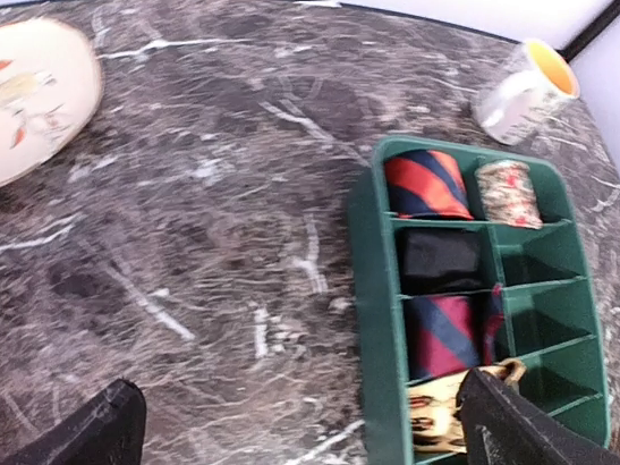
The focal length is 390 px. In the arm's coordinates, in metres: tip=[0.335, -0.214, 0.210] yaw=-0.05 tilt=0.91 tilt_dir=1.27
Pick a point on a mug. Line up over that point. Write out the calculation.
Mug: pixel (536, 82)
Where the gripper would land: (221, 383)
Offset right in the picture ~ 0.302 m
Offset up in the picture ~ 0.273 m
Picture right, in the arm's axes = (cos(yaw), sin(yaw)) = (cos(-0.05), sin(-0.05)) = (0.999, -0.050)
Picture up, in the arm's axes = (-sin(yaw), cos(yaw)) = (0.050, 0.999)
Move = offset right * picture right + offset up * picture up = 0.302 * (0.999, -0.050) + 0.273 * (0.050, 0.999) = (0.315, 0.258) m
Target = tip + move = (0.335, -0.214) + (0.315, 0.258) = (0.650, 0.044) m
Length of the move = sqrt(0.315**2 + 0.258**2) = 0.407 m
Lined up to begin with (within 0.02 m)? 0.407 >= 0.02, so no
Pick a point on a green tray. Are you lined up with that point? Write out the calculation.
Green tray: pixel (551, 330)
Where the gripper would land: (221, 383)
Offset right in the picture ~ 0.325 m
Offset up in the picture ~ 0.022 m
Picture right, in the arm's axes = (cos(yaw), sin(yaw)) = (cos(-0.05), sin(-0.05)) = (0.999, -0.050)
Picture up, in the arm's axes = (-sin(yaw), cos(yaw)) = (0.050, 0.999)
Move = offset right * picture right + offset up * picture up = 0.325 * (0.999, -0.050) + 0.022 * (0.050, 0.999) = (0.326, 0.006) m
Target = tip + move = (0.335, -0.214) + (0.326, 0.006) = (0.661, -0.208) m
Length of the move = sqrt(0.326**2 + 0.006**2) = 0.326 m
Lined up (within 0.02 m)? 0.326 >= 0.02, so no
